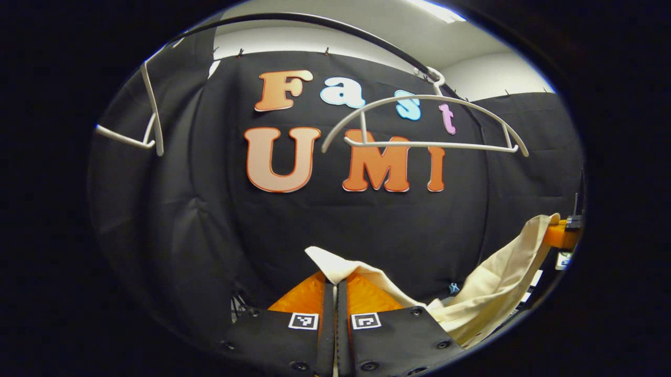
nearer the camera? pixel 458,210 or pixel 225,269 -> Pixel 225,269
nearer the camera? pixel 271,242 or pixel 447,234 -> Pixel 271,242
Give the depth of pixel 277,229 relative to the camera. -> ~743 mm
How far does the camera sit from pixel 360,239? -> ~811 mm
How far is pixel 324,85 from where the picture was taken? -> ~665 mm
